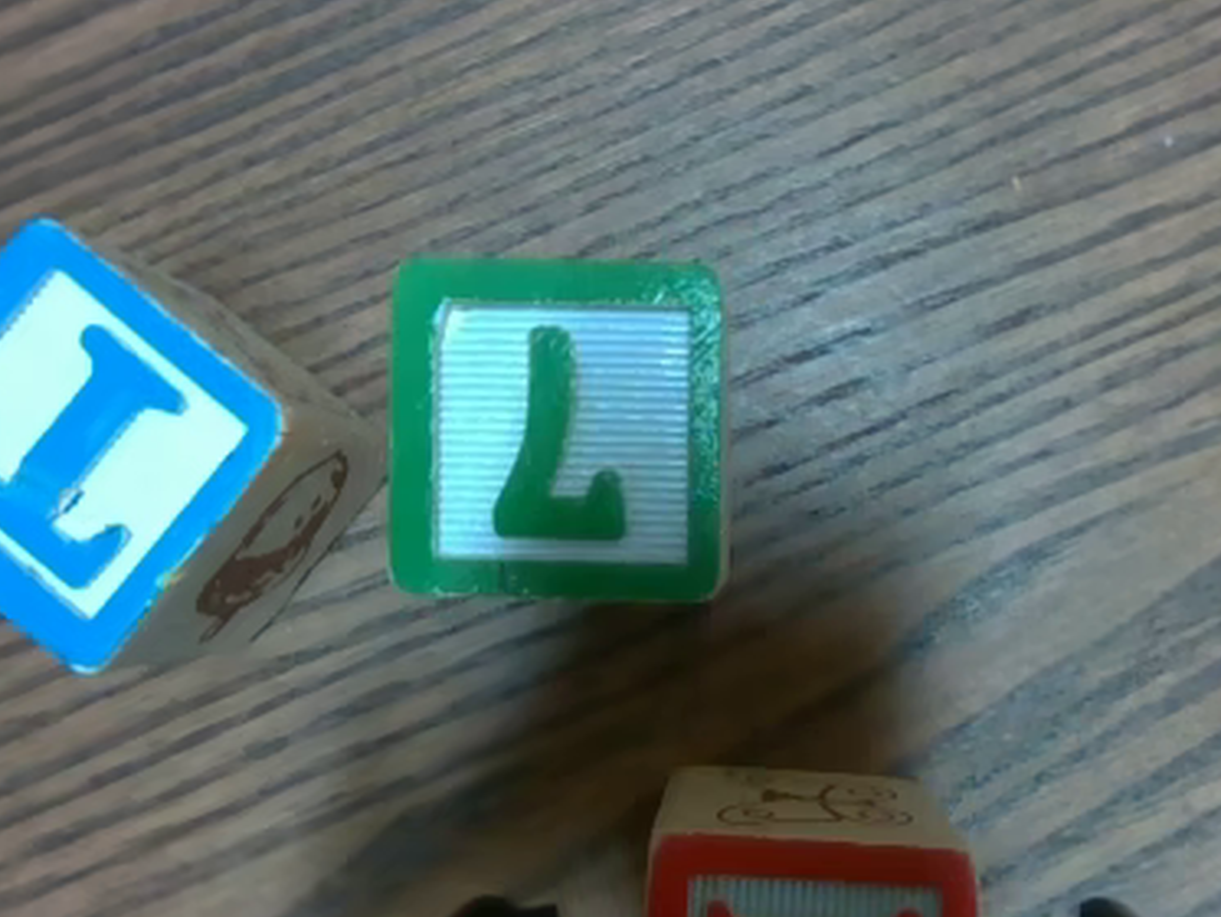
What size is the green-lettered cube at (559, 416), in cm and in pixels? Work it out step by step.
Physical size: about 2.9 cm
Edge pixels: (556, 593), (562, 262)
Size in the image = sqrt((562 - 556)^2 + (593 - 262)^2) = 331 px
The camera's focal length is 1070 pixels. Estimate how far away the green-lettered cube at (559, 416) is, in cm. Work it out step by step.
Distance = focal length * physical size / size in the image = 1070 * 2.9 / 331 = 9.4 cm
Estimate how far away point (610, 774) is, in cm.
12.5
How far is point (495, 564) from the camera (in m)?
0.094
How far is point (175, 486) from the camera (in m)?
0.093
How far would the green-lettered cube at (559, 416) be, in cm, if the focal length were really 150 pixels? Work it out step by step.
Distance = focal length * physical size / size in the image = 150 * 2.9 / 331 = 1.3 cm
